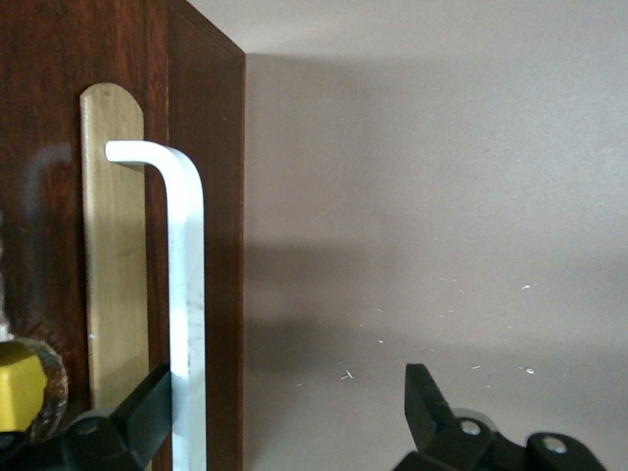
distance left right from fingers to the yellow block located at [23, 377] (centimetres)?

left 8.4cm

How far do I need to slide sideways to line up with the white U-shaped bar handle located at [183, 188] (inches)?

left 1.4in

